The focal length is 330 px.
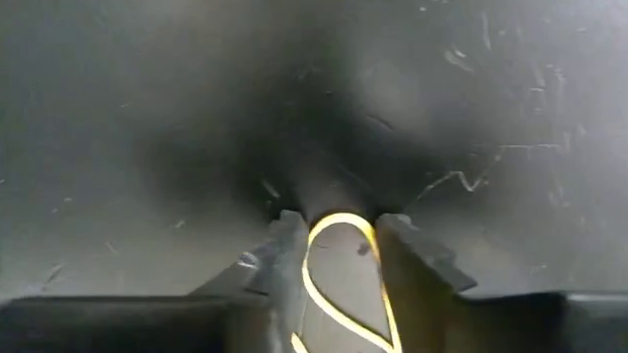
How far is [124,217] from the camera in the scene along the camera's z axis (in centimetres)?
9.5

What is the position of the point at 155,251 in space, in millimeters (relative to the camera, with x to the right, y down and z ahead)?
(-48, 23, 99)

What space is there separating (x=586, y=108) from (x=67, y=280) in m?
0.160

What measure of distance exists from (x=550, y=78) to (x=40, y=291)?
0.531 ft

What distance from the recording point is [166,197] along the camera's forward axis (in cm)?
9.4

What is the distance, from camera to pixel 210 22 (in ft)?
0.263

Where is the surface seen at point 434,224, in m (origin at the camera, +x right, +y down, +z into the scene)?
(0.036, 0.014, 0.098)

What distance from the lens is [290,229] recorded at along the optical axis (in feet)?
0.288

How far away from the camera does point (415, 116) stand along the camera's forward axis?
0.088m

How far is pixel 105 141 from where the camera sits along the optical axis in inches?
3.49

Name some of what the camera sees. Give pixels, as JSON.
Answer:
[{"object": "yellow rubber band", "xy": [341, 231]}]

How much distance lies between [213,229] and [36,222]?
0.052 meters

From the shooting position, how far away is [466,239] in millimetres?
99

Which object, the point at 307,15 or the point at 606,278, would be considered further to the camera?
the point at 606,278

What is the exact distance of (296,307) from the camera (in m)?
0.088

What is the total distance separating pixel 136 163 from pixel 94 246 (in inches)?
1.20

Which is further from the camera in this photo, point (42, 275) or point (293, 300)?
point (42, 275)
